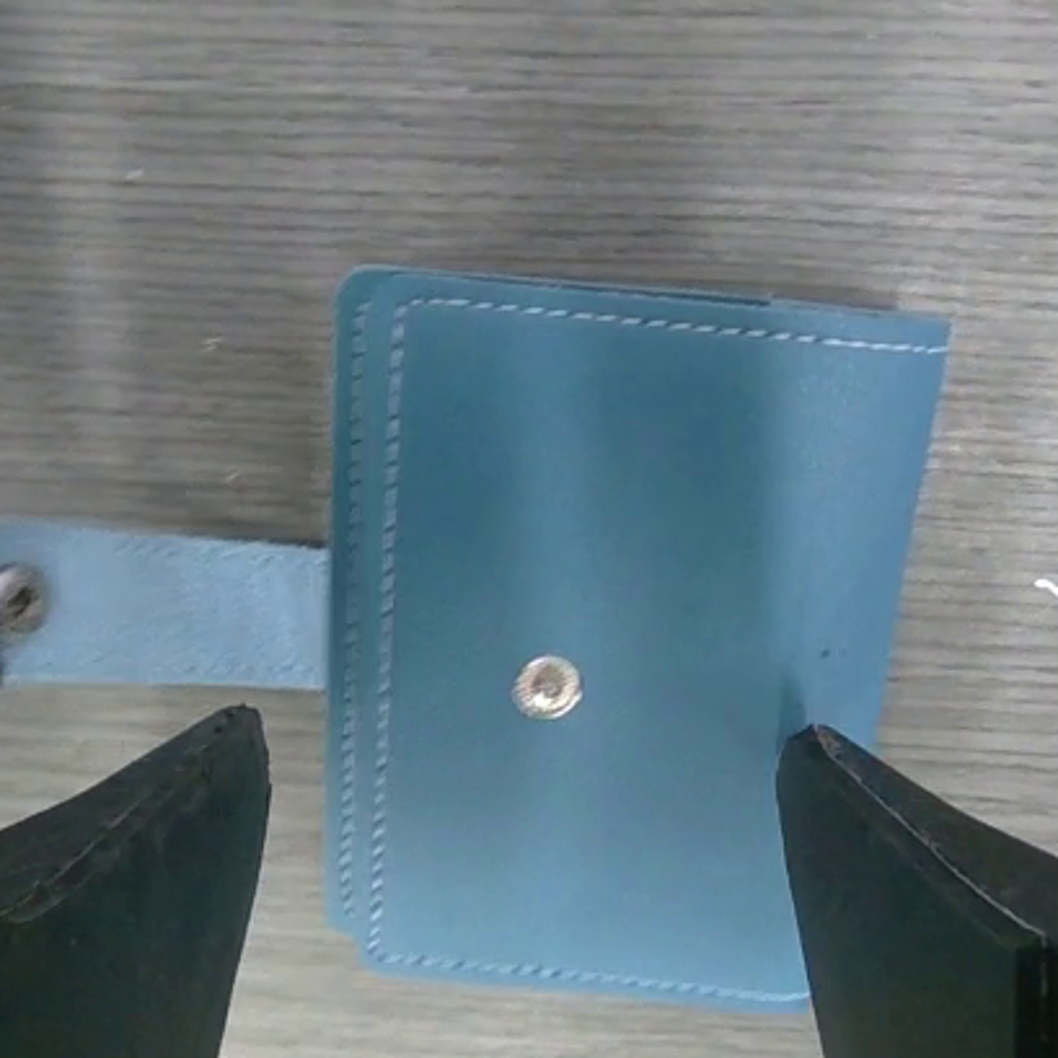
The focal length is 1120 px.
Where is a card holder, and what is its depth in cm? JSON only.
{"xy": [606, 518], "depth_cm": 14.5}
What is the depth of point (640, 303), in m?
0.139
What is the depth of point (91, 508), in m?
0.165
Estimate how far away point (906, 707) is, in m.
0.172
